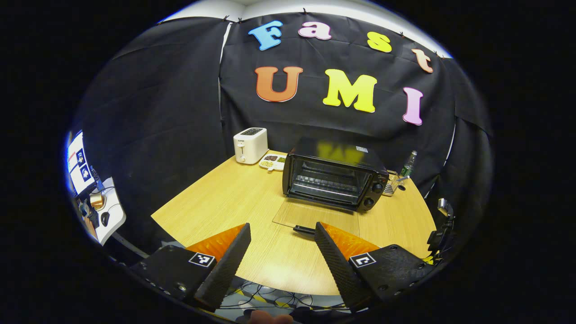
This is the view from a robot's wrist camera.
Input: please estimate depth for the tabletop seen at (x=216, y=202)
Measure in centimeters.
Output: Approx. 45.4 cm
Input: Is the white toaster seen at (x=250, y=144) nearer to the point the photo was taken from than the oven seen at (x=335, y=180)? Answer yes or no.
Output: No
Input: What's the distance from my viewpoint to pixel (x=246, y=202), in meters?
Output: Approx. 0.472 m
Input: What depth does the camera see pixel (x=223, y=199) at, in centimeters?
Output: Approx. 47.5 cm
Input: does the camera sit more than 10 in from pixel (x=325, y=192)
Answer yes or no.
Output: Yes
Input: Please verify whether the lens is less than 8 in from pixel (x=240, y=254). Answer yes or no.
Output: Yes
